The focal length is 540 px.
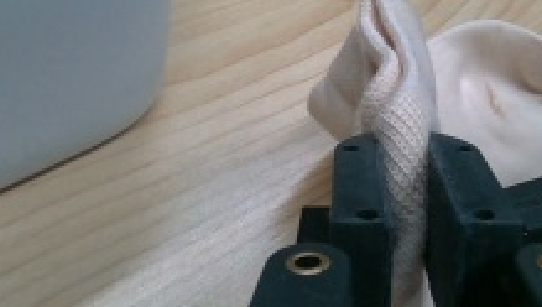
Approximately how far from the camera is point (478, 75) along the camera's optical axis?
194 millimetres

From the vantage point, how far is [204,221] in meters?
0.166

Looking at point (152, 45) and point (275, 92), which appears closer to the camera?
point (152, 45)

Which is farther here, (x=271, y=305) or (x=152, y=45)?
(x=152, y=45)

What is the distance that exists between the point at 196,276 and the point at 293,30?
118 mm

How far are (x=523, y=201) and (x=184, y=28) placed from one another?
5.64 inches

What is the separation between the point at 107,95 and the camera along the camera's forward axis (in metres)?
0.159

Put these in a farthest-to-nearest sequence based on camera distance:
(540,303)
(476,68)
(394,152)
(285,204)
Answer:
(476,68) > (285,204) > (394,152) > (540,303)

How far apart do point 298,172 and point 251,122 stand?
2.6cm

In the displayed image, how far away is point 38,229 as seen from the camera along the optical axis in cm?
15.7

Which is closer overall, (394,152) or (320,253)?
(320,253)

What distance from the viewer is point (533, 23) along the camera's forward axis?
0.269 meters

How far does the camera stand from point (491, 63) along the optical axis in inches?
7.65

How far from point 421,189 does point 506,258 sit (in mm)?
27

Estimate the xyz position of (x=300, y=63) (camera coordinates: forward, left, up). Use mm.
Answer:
(218, -13, 37)

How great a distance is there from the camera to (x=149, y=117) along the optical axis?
0.187 metres

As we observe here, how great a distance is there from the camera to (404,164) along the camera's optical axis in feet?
0.319

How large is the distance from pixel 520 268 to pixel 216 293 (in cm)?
10.2

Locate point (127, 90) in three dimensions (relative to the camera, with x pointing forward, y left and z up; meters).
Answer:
(0.164, 0.041, 0.018)

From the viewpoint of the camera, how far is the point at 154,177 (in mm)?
173

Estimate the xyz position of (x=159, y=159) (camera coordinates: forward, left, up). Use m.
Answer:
(0.178, 0.034, -0.002)

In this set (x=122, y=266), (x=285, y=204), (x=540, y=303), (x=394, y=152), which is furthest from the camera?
(x=285, y=204)

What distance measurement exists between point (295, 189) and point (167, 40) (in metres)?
0.061
